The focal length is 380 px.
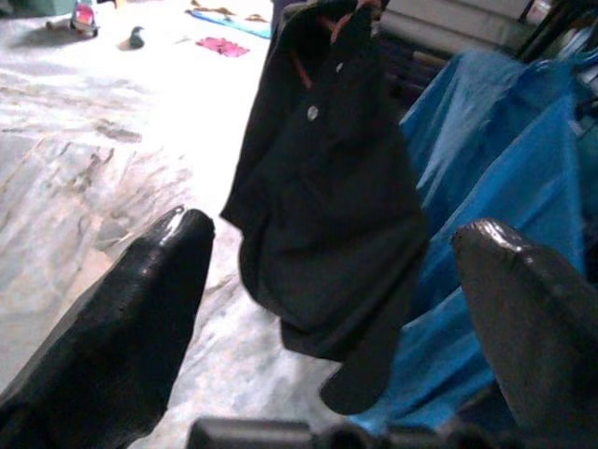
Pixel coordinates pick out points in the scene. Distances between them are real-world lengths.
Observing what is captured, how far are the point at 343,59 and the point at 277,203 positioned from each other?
162 mm

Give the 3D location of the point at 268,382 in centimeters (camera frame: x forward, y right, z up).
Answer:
(83.9, -6.7, -36.0)

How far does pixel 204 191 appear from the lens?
1230 mm

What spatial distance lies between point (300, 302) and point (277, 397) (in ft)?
1.707

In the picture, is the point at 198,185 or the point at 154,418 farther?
the point at 198,185

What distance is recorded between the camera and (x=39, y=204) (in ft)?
3.425

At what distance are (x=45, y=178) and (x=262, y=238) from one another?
973mm

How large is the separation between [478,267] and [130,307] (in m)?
0.077

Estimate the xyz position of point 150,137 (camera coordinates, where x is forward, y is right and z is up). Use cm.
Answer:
(136.7, -53.3, 29.4)

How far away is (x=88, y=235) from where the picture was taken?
1.010m

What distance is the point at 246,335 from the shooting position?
2.969 ft

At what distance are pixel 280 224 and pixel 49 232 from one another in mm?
854

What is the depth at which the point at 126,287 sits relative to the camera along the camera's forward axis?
6.5cm

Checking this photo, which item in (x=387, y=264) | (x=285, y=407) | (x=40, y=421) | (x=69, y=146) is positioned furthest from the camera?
(x=69, y=146)

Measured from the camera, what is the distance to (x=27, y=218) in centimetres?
100.3

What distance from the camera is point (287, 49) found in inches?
14.88

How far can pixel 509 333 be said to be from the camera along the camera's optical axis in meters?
0.080

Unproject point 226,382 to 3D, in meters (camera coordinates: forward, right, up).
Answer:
(0.820, -0.156, -0.352)

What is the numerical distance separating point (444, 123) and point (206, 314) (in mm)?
694

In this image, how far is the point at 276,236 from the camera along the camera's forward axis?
423 mm

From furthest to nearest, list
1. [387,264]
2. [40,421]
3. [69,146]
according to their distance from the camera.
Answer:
[69,146] > [387,264] > [40,421]

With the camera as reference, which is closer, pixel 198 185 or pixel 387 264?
pixel 387 264

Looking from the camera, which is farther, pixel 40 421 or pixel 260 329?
pixel 260 329
